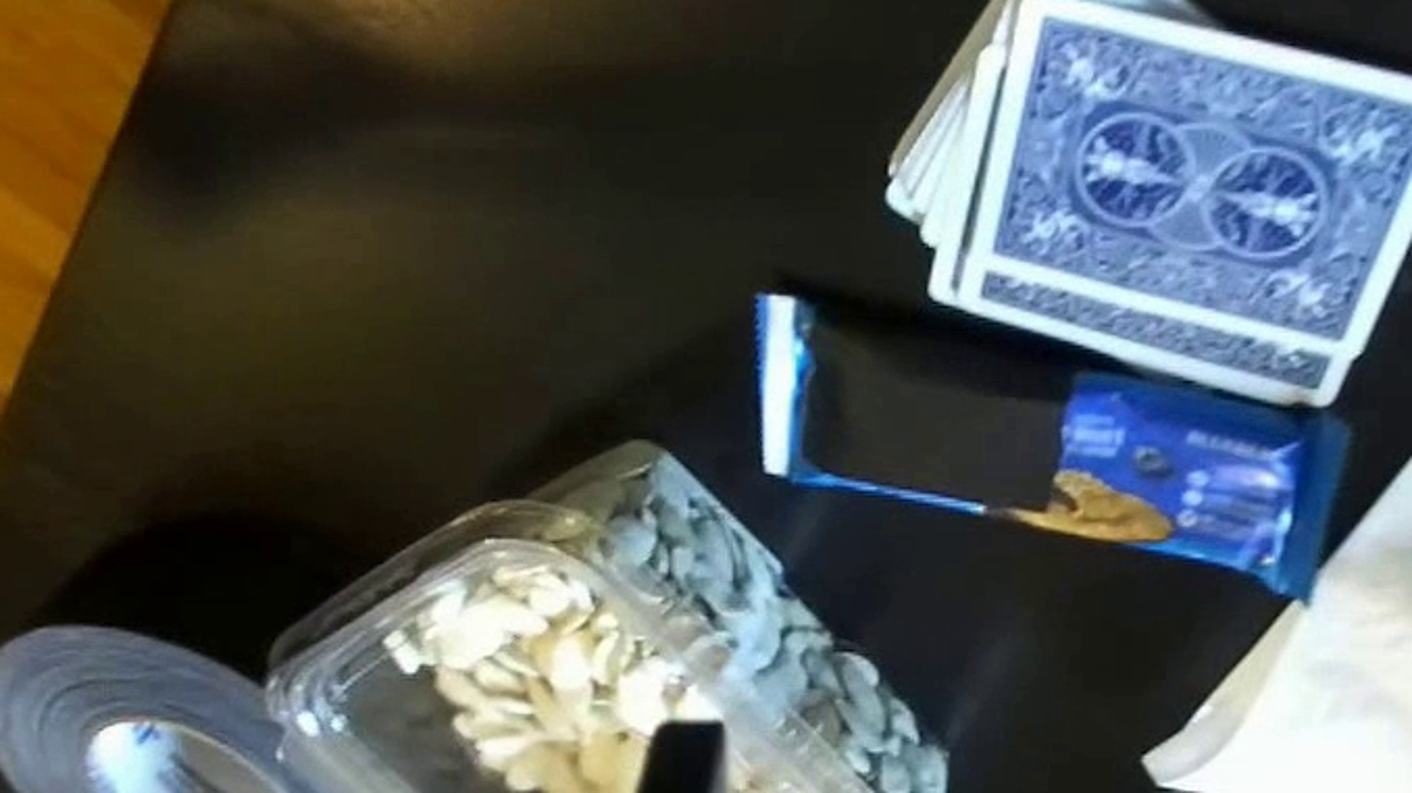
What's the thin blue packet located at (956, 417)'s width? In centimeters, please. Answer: 4.4cm
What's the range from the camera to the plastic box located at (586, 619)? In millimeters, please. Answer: 374mm
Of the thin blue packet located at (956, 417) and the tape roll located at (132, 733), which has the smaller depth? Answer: the thin blue packet
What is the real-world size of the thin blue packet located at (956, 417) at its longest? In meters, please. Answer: 0.139m
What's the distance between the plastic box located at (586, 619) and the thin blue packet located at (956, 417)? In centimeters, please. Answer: 10.3cm
